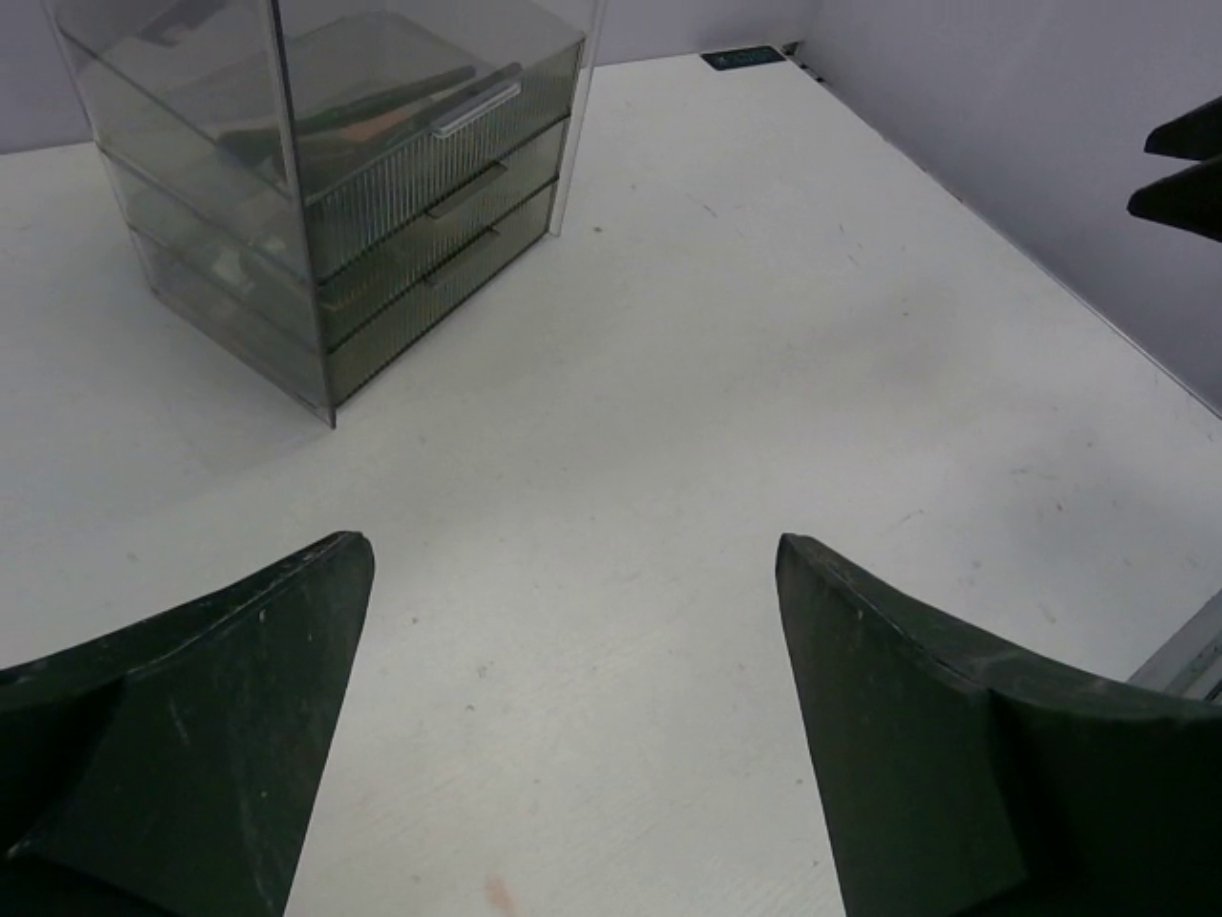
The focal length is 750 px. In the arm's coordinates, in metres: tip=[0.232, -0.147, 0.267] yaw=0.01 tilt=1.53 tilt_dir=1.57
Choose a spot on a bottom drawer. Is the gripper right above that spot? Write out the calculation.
Bottom drawer: at (443, 291)
Going straight down, the gripper lands at: (473, 822)
Gap right in the image ≈ -0.054 m
Gap up in the image ≈ 0.312 m
Image right, in the arm's axes = (cos(yaw), sin(yaw)) = (cos(0.01), sin(0.01)) = (1.000, 0.010)
Image up, in the arm's axes = (-sin(yaw), cos(yaw)) = (-0.010, 1.000)
Move = gap right × image right + gap up × image up = -0.054 × (1.000, 0.010) + 0.312 × (-0.010, 1.000) = (-0.057, 0.311) m
Goal = tip + move = (0.232, -0.147) + (-0.057, 0.311) = (0.175, 0.164) m
Distance to move = √((-0.057)² + 0.311²) = 0.316 m
Lined up (within 0.02 m)? 0.316 ≥ 0.02, so no
